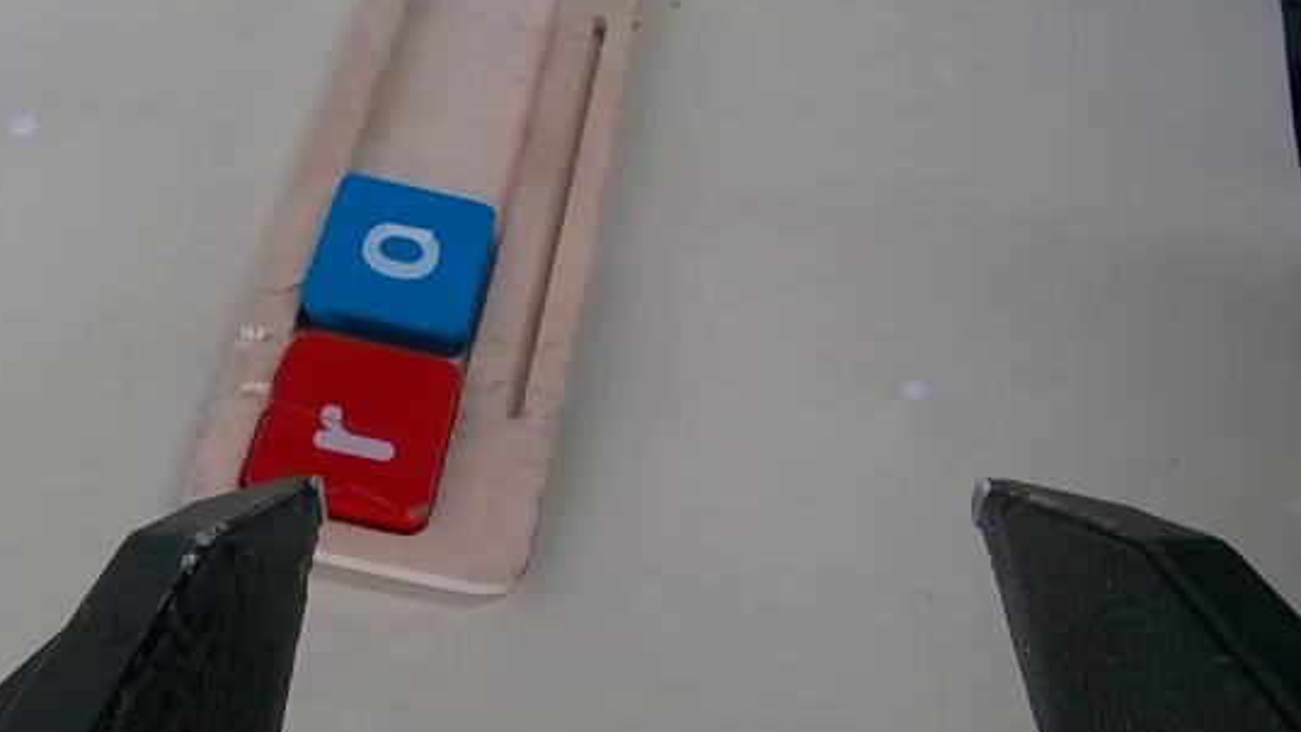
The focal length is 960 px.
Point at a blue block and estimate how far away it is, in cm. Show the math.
Pixel: (400, 262)
Edge pixels: (318, 245), (486, 284)
Apparent span = √((486 - 318)² + (284 - 245)²) = 172 px
Actual span ≈ 3.0 cm
Depth = focal length · actual span / apparent span = 960 · 3.0 / 172 = 16.7 cm
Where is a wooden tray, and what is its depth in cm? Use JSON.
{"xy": [480, 73], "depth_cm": 20.2}
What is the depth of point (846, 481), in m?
0.176
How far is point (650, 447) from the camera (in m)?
0.173
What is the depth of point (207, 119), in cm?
19.1
